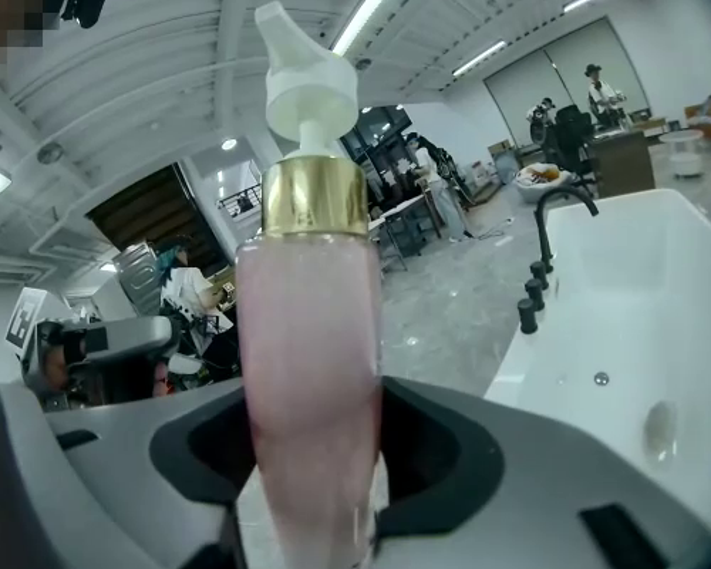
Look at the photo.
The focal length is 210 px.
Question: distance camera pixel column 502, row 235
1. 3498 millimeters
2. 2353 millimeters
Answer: 2.

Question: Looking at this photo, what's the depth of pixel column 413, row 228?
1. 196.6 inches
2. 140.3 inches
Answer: 2.

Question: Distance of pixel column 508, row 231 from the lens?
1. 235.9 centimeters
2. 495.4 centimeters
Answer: 1.

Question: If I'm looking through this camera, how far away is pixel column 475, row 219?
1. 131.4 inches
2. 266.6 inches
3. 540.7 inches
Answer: 1.

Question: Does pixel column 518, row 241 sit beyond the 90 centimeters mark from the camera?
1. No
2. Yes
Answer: 2.

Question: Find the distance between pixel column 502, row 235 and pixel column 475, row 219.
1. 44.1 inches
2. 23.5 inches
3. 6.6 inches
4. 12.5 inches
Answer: 1.

